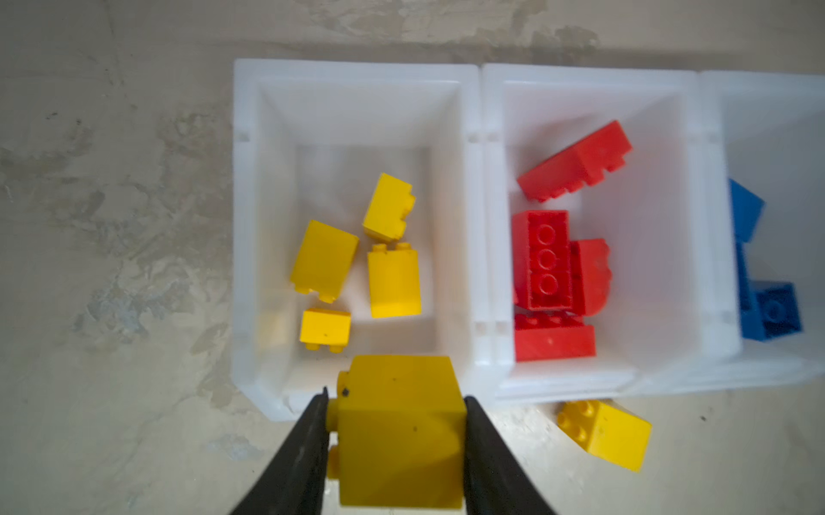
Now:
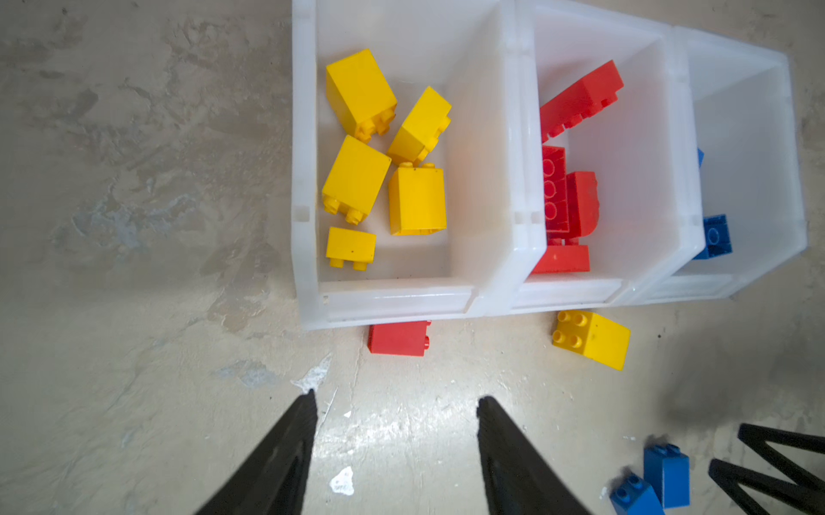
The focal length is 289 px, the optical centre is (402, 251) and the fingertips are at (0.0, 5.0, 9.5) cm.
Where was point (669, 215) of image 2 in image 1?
[691, 308]
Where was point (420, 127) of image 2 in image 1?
[377, 221]
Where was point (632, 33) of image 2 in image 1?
[639, 90]
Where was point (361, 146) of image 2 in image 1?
[326, 228]
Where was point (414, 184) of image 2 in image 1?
[385, 269]
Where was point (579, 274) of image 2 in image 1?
[581, 361]
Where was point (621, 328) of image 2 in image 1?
[639, 421]
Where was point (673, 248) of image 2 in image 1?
[696, 349]
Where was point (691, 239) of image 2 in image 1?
[720, 341]
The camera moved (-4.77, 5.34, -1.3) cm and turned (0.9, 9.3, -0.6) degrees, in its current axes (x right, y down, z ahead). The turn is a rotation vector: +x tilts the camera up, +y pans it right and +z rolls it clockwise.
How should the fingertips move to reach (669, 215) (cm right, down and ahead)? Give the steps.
In image 1: (691, 308)
Lens distortion: small
With the camera's turn undone = (691, 308) rotated by (-0.9, -9.3, 0.6) degrees = (610, 307)
Parallax in y = 307 - 215 = 92 px
Pixels from centre = 307 - 251 = 56 px
Depth = (focal length * move down - pixels from centre * move ahead) / parallax = (289 * 5.34 - 56 * (-1.3)) / 92 = (1543.26 - (-72.8)) / 92 = 1616.06 / 92 = 17.6 cm
Right of the camera ≈ 16.4 cm
Down from the camera ≈ -2.0 cm
Offset = (right, down, depth) - fingertips = (16.4, -2.0, 17.6) - (0.0, 5.0, 9.5) = (16.4, -7.0, 8.1) cm
Between the fingers? no
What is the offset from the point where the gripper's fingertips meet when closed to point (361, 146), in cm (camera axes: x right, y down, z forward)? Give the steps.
In image 1: (326, 228)
Lens distortion: small
With the camera's turn undone = (326, 228) rotated by (-0.9, -9.3, 0.6) degrees = (273, 230)
Parallax in x = 273 - 361 = -88 px
Pixels from centre = 273 - 402 = -129 px
Depth = (focal length * move right - pixels from centre * move ahead) / parallax = (289 * (-4.77) - (-129) * (-1.3)) / (-88) = (-1378.53 - 167.7) / (-88) = -1546.23 / (-88) = 17.6 cm
Right of the camera ≈ -2.5 cm
Down from the camera ≈ -6.0 cm
Offset = (right, down, depth) - fingertips = (-2.5, -6.0, 17.6) - (0.0, 5.0, 9.5) = (-2.5, -11.0, 8.1) cm
Between the fingers? no
